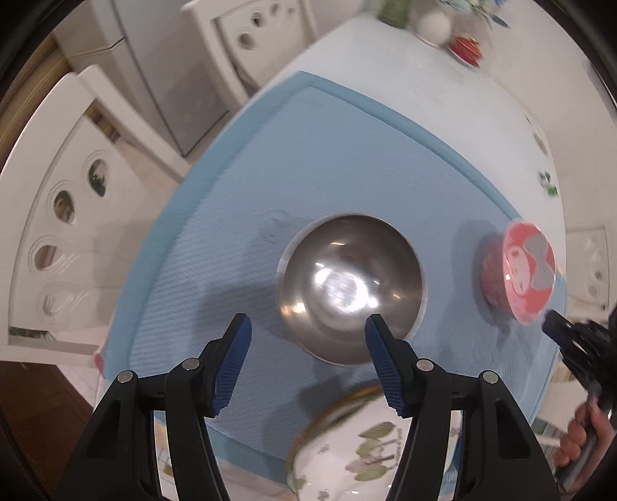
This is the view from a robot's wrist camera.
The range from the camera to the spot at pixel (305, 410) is 198 millimeters.
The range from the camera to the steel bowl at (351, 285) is 197 millimeters.
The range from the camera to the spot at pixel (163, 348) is 191 millimeters.
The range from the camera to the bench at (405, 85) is 299 millimeters.
